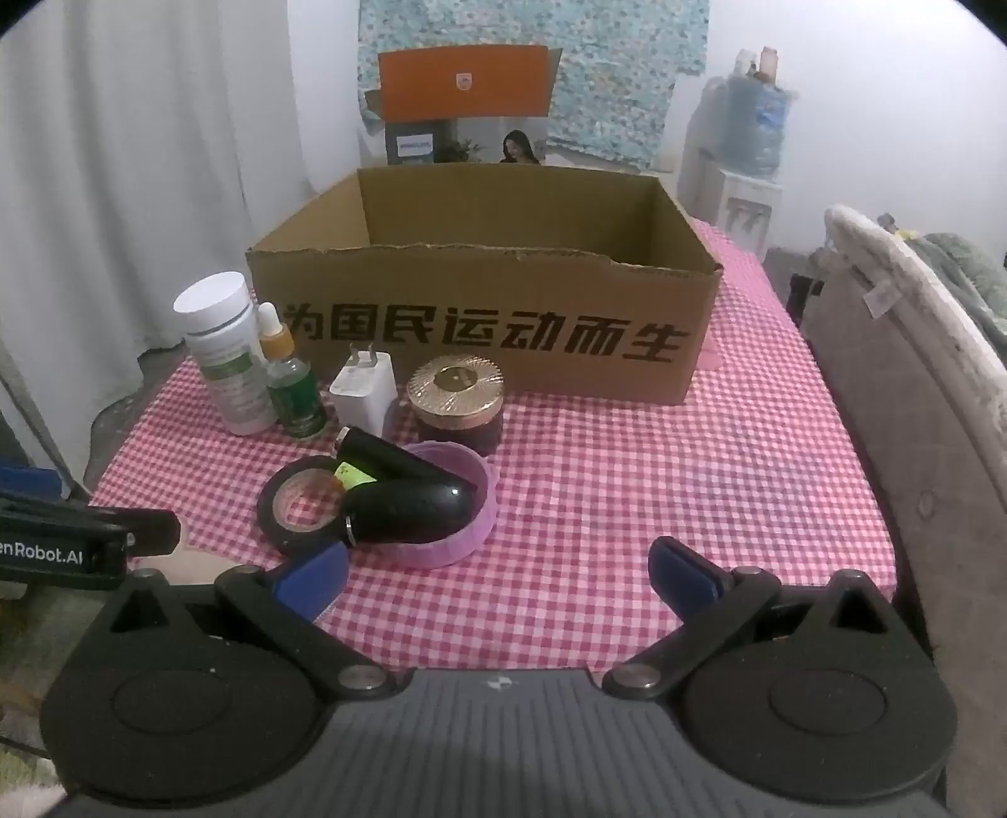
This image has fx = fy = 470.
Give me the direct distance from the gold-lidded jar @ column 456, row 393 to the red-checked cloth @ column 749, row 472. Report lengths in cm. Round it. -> 20 centimetres.
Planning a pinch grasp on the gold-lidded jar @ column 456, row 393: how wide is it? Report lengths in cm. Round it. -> 5 centimetres.
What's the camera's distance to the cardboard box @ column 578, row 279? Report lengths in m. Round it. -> 0.26 metres.
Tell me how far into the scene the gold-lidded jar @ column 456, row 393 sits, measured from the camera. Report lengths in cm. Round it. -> 27 centimetres.
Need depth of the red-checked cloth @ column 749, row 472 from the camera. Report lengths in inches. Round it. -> 11 inches.
